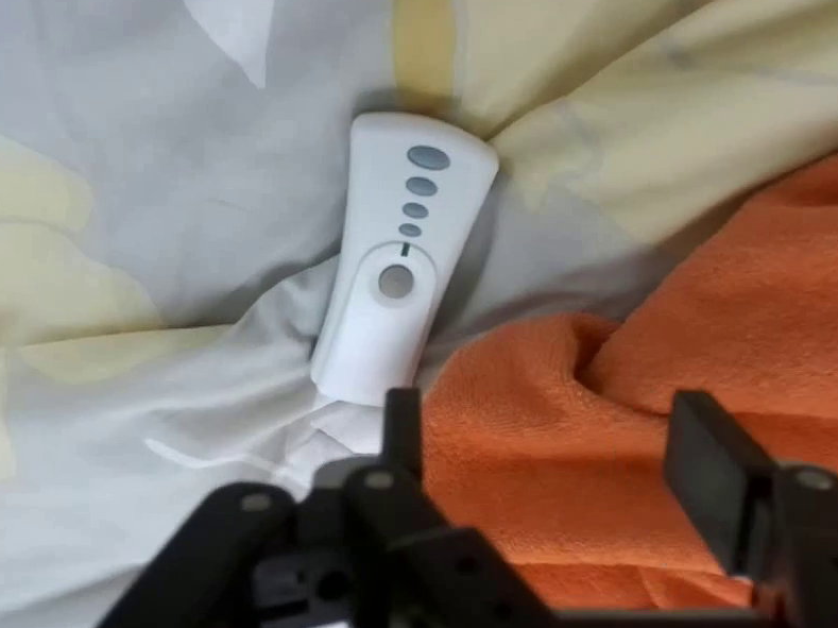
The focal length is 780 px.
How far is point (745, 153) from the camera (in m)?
0.296
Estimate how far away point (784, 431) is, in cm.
26.5
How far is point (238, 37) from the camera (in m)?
0.309
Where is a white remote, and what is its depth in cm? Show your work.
Position in the image: (404, 259)
Edge pixels: (379, 406), (429, 119)
Span in the image = √((429 - 379)² + (406 - 119)²) = 291 px
True span ≈ 12.9 cm
Distance = focal length · true span / span in the image = 780 · 12.9 / 291 = 34.6 cm
